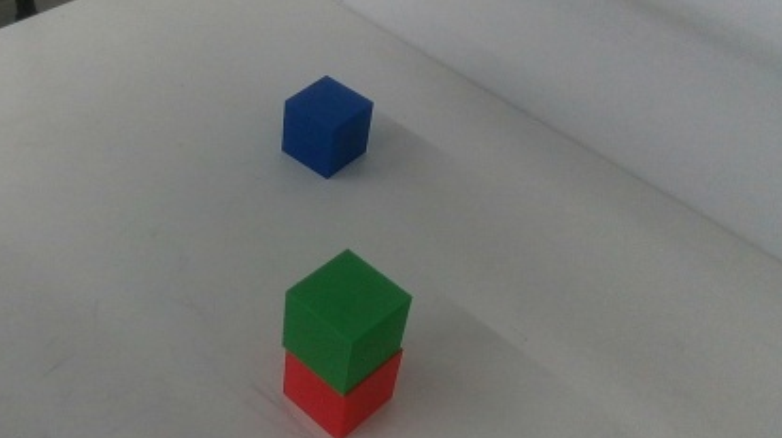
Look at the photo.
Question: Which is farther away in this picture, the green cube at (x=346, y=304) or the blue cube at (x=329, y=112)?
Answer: The blue cube.

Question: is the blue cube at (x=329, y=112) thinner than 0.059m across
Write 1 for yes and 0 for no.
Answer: 0

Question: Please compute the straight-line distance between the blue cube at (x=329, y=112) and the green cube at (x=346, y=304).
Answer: 23.8cm.

